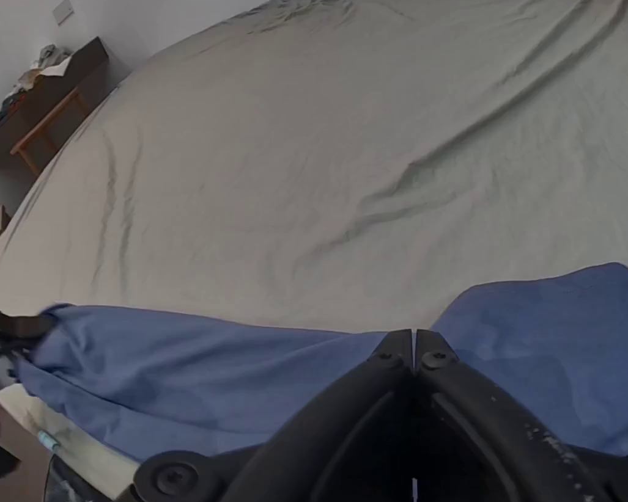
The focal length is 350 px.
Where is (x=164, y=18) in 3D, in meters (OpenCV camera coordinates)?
(-0.783, -1.002, 1.316)

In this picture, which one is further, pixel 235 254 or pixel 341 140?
pixel 341 140

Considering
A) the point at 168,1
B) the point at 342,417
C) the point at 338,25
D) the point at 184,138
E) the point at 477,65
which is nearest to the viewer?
the point at 342,417

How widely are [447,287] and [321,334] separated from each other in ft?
0.345

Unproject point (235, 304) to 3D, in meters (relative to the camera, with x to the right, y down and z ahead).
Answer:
(-0.077, 0.052, 0.336)

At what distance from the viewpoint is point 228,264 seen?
1.220 feet

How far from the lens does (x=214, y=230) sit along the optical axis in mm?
414

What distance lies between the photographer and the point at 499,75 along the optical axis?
0.386m

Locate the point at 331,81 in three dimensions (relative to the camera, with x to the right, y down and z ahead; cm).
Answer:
(1.9, -28.0, 53.5)

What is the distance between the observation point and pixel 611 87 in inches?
11.41

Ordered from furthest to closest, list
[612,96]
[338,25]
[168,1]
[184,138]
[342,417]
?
1. [168,1]
2. [338,25]
3. [184,138]
4. [612,96]
5. [342,417]

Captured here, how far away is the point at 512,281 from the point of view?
23.6cm

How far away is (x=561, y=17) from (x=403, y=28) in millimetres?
325

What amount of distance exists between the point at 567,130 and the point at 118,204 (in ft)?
2.241

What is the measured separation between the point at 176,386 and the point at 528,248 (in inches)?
12.32

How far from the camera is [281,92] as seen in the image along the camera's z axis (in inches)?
22.72

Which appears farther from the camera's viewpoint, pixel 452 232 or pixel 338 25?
pixel 338 25

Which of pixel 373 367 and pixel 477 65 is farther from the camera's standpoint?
pixel 477 65

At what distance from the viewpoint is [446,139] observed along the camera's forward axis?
1.153ft

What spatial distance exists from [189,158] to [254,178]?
7.06 inches

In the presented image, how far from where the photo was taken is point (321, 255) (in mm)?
329

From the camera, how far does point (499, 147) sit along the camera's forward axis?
315 mm

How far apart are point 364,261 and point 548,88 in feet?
1.079
